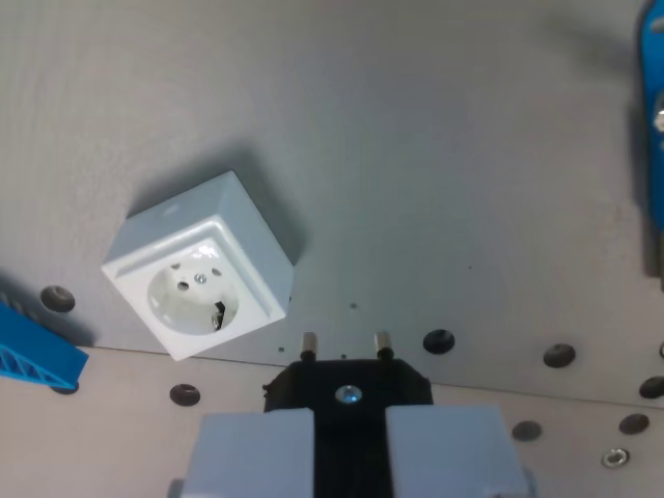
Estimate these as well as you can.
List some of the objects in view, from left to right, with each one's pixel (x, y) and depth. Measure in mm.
1. blue plastic part: [29, 352]; 325 mm
2. white power socket: [201, 268]; 293 mm

